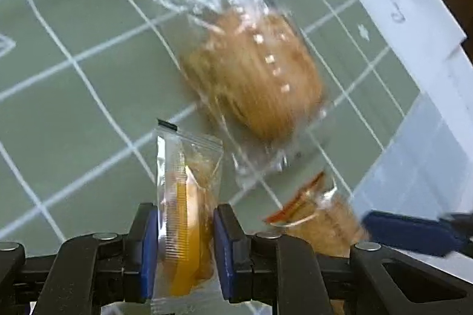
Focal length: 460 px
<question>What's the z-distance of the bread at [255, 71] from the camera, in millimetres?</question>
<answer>214 millimetres</answer>
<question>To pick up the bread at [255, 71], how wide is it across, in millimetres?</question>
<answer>61 millimetres</answer>
